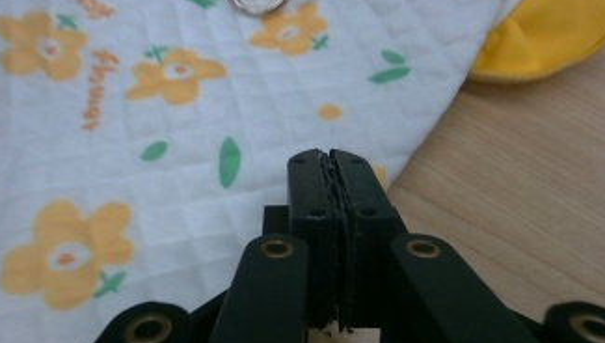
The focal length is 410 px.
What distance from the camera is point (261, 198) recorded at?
0.331 ft

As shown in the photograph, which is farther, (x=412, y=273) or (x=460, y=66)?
(x=460, y=66)

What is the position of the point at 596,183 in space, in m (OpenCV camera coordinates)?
(0.090, 0.004, 0.127)

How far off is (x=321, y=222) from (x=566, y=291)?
0.08 m

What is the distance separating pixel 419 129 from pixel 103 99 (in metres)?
0.10

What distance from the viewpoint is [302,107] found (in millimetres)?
134

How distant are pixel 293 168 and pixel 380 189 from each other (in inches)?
0.81

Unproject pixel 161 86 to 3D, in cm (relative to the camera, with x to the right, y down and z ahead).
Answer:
(-4.8, -2.9, 13.5)

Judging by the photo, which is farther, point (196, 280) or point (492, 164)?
point (492, 164)

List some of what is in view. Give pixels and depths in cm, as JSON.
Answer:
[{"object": "yellow sleeve", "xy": [548, 23], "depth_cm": 15.2}]

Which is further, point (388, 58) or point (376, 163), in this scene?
point (388, 58)

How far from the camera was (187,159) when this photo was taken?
0.12 m

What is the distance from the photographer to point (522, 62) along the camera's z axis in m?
0.15

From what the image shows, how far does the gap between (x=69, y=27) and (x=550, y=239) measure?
0.570ft

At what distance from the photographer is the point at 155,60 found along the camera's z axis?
0.14 meters

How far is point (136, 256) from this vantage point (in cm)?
11.0

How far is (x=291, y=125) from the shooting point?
0.12m

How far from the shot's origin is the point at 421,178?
0.410 ft
